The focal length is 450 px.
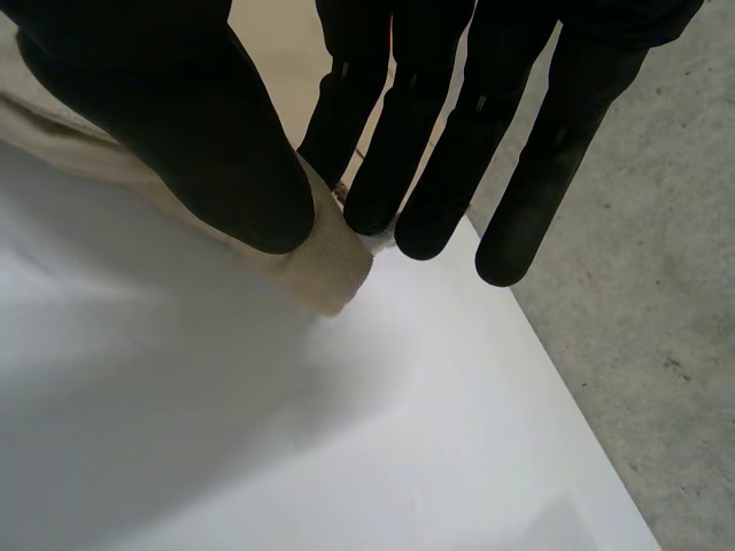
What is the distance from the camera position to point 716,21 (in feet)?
1.458

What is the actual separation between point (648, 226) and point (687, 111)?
12.0cm

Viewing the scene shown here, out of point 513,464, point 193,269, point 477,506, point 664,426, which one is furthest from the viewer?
point 664,426

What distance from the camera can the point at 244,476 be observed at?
0.156 metres

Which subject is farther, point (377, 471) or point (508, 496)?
point (508, 496)

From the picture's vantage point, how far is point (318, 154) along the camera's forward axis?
0.134 m

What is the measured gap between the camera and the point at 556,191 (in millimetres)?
117

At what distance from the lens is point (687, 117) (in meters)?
0.457

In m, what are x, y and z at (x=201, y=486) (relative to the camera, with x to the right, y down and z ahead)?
(-0.052, 0.069, 0.144)

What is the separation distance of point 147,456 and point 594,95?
0.158 m

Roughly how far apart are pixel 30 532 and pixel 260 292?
0.120m

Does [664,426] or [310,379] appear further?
[664,426]

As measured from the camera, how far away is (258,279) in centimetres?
21.5

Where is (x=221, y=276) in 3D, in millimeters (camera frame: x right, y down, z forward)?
(-62, 2, 198)

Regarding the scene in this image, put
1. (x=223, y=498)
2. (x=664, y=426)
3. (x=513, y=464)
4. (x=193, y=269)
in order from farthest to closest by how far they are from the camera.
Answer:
(x=664, y=426) → (x=513, y=464) → (x=193, y=269) → (x=223, y=498)

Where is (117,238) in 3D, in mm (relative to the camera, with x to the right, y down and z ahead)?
(-93, -13, 169)

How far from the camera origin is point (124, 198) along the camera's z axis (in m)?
0.181

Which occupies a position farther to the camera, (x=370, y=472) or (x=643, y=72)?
(x=643, y=72)

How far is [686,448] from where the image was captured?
0.457 meters

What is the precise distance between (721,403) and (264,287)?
475 mm

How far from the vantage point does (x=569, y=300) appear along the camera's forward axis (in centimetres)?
51.9

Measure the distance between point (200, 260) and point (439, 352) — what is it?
0.594 ft

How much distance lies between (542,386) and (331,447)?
12.77 inches
